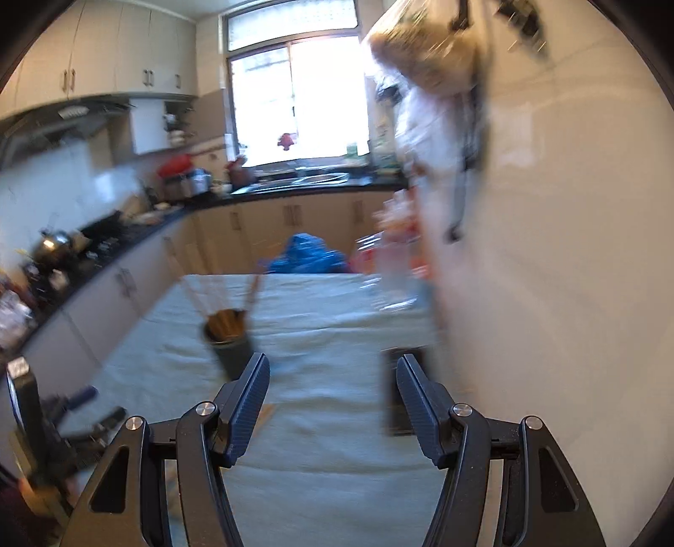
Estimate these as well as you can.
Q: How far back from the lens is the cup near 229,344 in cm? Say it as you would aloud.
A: Thirty-five centimetres
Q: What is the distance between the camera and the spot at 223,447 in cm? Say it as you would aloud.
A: Six centimetres
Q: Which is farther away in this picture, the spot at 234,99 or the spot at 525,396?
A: The spot at 234,99
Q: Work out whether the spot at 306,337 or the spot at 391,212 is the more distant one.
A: The spot at 391,212
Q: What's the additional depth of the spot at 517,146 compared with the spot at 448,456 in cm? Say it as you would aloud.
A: Twenty-three centimetres
